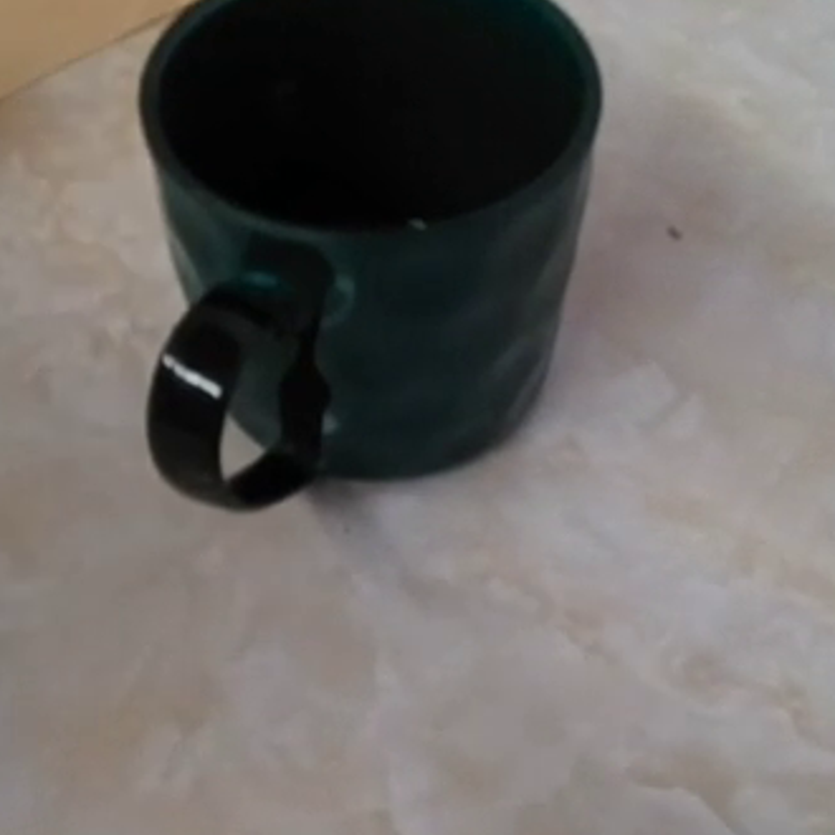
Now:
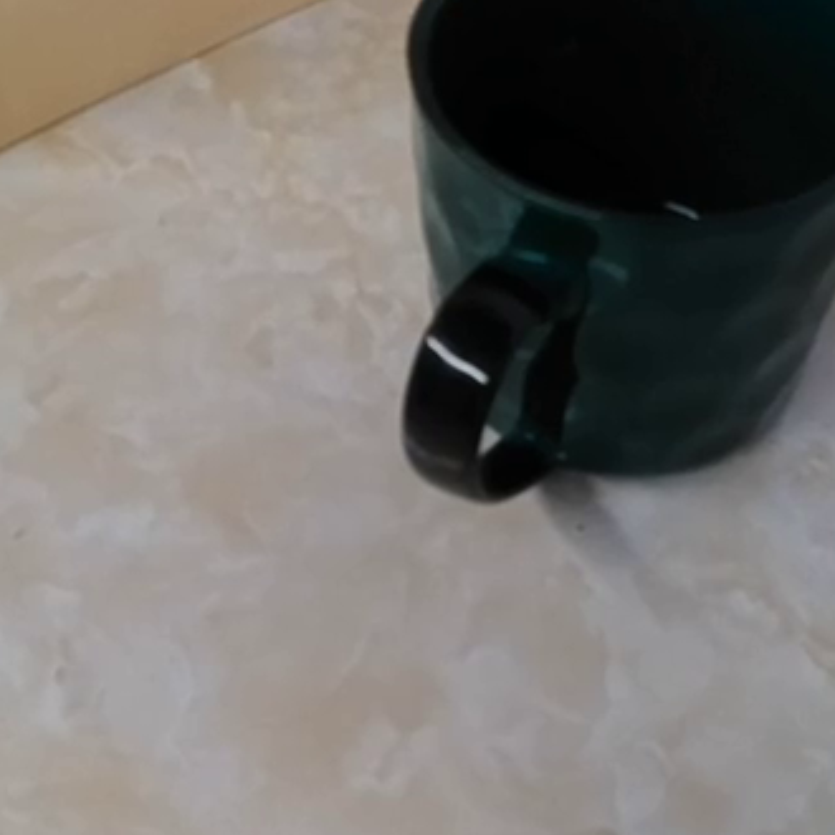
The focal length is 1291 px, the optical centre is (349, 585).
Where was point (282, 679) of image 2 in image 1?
[69, 694]
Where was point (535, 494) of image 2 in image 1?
[300, 502]
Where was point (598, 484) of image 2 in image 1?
[359, 489]
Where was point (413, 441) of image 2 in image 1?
[161, 457]
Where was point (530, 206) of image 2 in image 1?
[253, 233]
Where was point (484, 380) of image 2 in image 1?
[217, 394]
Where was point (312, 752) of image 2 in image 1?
[100, 760]
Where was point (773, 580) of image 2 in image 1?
[530, 567]
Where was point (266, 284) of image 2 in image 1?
[45, 324]
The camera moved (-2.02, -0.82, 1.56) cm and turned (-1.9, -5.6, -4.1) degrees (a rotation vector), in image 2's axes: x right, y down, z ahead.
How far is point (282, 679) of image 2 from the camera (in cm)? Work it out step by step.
In image 1: (69, 694)
Lens distortion: small
With the camera's turn undone = (69, 694) rotated by (1.9, 5.6, 4.1) degrees = (194, 634)
Disparity in x = 194 - 282 = -88 px
Pixels from centre = 194 - 349 = -155 px
Depth = (focal length * move right - pixels from centre * move ahead) / disparity = (1291 * (-2.02) - (-155) * 1.56) / (-88) = (-2607.82 - (-241.8)) / (-88) = -2366.02 / (-88) = 26.9 cm
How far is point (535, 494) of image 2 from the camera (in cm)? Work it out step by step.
In image 1: (300, 502)
Lens distortion: small
With the camera's turn undone = (300, 502) rotated by (1.9, 5.6, 4.1) degrees = (434, 460)
Disparity in x = 434 - 535 = -101 px
Pixels from centre = 434 - 349 = 85 px
Depth = (focal length * move right - pixels from centre * move ahead) / disparity = (1291 * (-2.02) - 85 * 1.56) / (-101) = (-2607.82 - 132.6) / (-101) = -2740.42 / (-101) = 27.1 cm
